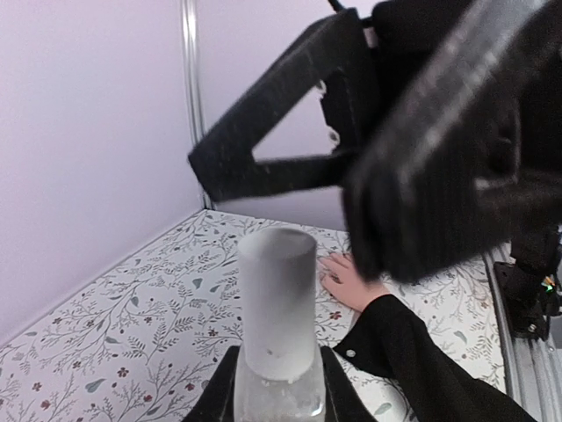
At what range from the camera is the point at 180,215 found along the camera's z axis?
2.557 feet

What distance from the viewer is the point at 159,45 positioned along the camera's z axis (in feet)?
2.029

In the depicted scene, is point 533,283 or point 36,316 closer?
point 533,283

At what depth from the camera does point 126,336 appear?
38.5 cm

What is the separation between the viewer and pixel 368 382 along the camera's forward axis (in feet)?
1.001

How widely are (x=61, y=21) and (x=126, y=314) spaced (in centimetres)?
54.7

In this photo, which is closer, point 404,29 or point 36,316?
point 404,29

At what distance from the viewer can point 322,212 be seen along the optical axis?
732mm

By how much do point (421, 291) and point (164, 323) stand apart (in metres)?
0.417

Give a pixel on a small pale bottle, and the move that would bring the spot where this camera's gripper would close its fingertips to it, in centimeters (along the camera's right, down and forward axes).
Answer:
(277, 308), offset (-0.1, -3.4, -4.2)

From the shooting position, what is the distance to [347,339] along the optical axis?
0.369 meters

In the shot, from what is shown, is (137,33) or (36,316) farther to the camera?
(137,33)

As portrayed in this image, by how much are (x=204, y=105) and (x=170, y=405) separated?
706mm

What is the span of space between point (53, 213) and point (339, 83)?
565 mm

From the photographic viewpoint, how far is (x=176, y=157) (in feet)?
2.438

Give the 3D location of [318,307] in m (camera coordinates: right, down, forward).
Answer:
(0.062, 0.154, 0.441)

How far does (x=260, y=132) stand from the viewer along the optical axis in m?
0.075

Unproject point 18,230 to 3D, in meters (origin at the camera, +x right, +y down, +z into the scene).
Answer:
(-0.449, 0.041, 0.383)
